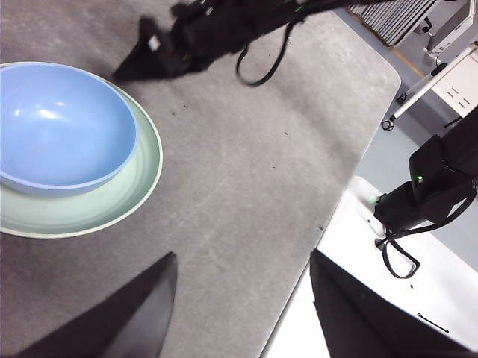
Distance the end effector must still advance to draw even with the blue bowl at 69,127? Use metres. Format: JSON
=> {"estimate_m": 0.24}
Sideways, where's the green plate at 27,215 compared to the fingertips? Use metres. Format: JSON Use signs: + is right.
=> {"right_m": -0.18}
Operator question: is the blue bowl at 69,127 on the right of the gripper? Format: JSON
=> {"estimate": false}
What is the depth value of the green plate at 27,215? Use metres. Format: JSON
=> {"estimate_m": 0.29}
